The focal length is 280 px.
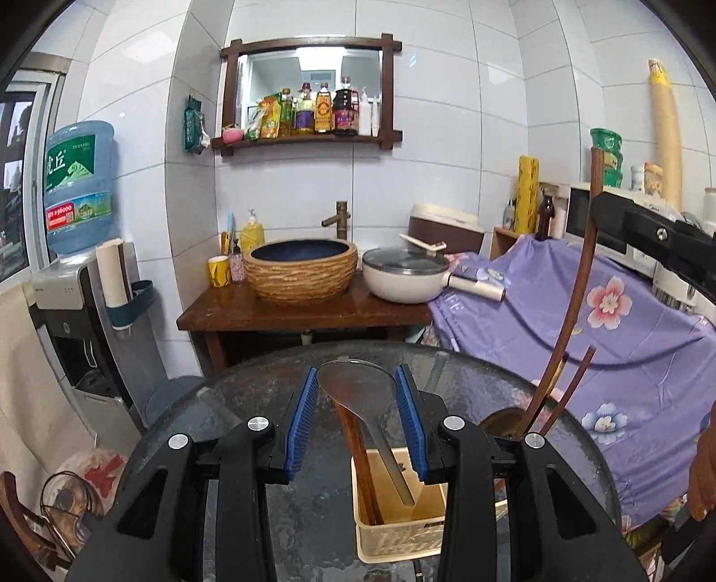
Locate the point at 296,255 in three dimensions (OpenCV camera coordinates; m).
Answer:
(-0.235, -0.174, 1.026)

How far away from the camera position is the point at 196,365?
86.6 cm

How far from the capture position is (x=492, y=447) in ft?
0.226

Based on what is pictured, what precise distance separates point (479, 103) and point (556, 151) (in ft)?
1.388

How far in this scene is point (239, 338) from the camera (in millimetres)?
946

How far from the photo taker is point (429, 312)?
0.817 metres

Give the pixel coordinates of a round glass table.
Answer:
[579,446]

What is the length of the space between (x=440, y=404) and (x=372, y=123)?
111.5 centimetres

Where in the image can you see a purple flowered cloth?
[627, 323]

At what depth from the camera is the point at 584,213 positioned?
2.346ft

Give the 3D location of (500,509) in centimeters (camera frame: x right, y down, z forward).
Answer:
(11.3, 16.5, 14.9)

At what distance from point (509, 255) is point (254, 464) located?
3.831ft

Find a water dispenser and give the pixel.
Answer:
(76, 287)

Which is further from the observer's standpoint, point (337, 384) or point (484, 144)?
point (484, 144)

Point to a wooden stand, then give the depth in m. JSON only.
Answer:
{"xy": [269, 314], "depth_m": 0.785}

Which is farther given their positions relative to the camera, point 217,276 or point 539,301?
point 217,276

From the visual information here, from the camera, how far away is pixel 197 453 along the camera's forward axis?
0.212ft

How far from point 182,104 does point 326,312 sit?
86.6 cm

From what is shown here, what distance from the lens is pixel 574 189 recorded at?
73.9 centimetres

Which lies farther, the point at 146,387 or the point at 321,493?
the point at 146,387

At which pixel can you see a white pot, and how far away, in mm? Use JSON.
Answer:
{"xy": [403, 278], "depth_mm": 772}

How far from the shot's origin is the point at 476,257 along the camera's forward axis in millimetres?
928

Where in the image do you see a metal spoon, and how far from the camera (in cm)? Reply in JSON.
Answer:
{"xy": [358, 381], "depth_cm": 11.5}
